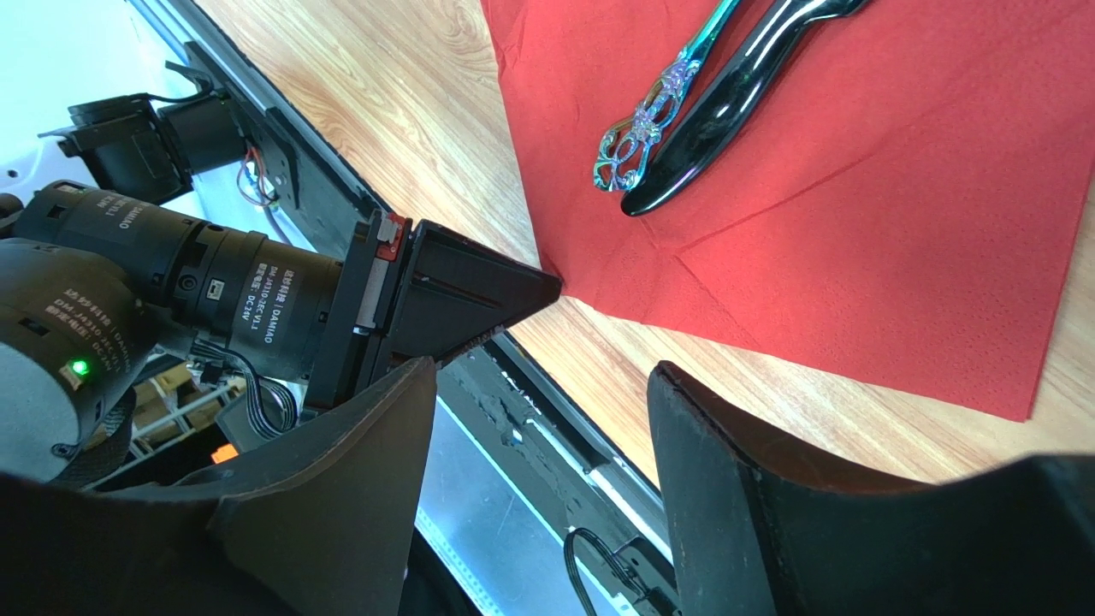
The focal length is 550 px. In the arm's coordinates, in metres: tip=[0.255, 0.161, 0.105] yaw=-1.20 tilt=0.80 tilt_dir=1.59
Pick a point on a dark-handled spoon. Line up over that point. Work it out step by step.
Dark-handled spoon: pixel (740, 97)
Where the gripper would land: (718, 243)
Offset right in the image ≈ 0.002 m
Offset up in the image ≈ 0.054 m
Image right, in the arm's axes = (cos(yaw), sin(yaw)) = (cos(-1.20), sin(-1.20)) = (0.362, -0.932)
Image up, in the arm's axes = (-sin(yaw), cos(yaw)) = (0.932, 0.362)
Move = offset right × image right + offset up × image up = 0.002 × (0.362, -0.932) + 0.054 × (0.932, 0.362) = (0.051, 0.018) m
Target = tip + move = (0.255, 0.161) + (0.051, 0.018) = (0.306, 0.179) m
Distance to move = √(0.051² + 0.018²) = 0.054 m
Already lined up (within 0.02 m)? 0.054 ≥ 0.02, so no
